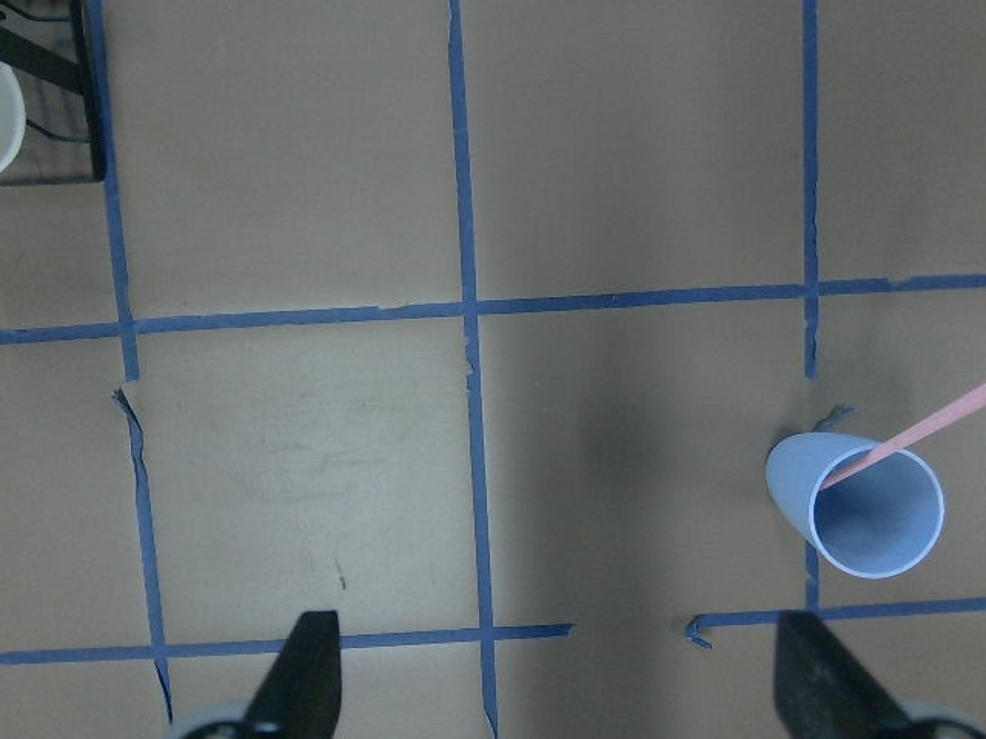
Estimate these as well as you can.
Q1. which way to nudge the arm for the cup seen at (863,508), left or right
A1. right

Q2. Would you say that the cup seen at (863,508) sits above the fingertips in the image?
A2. yes

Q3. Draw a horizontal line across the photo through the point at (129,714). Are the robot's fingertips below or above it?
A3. above

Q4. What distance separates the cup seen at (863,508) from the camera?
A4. about 47.9 cm

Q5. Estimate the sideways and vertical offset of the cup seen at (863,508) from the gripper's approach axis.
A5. 23.1 cm to the right, 7.0 cm down

